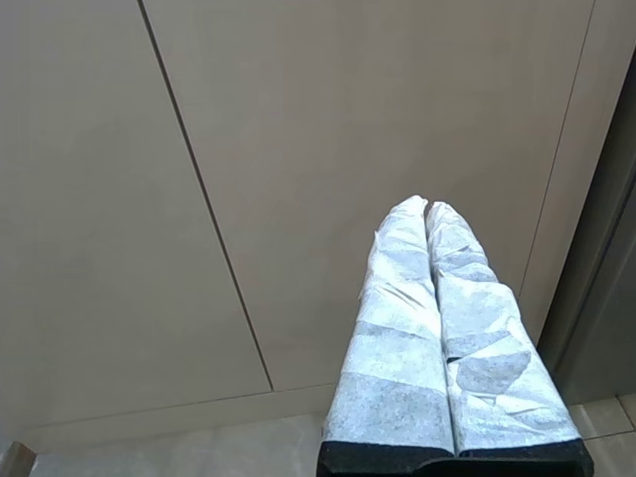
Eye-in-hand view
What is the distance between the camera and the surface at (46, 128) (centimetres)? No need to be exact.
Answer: 54
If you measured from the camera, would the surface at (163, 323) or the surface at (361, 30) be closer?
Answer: surface at (361, 30)
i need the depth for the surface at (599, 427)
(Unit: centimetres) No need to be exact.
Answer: 97
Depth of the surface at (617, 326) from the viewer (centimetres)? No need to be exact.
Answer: 78
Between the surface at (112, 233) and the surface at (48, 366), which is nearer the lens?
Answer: surface at (112, 233)
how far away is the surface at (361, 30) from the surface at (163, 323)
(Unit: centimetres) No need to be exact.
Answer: 51
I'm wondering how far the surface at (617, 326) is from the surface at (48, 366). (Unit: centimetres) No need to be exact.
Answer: 92
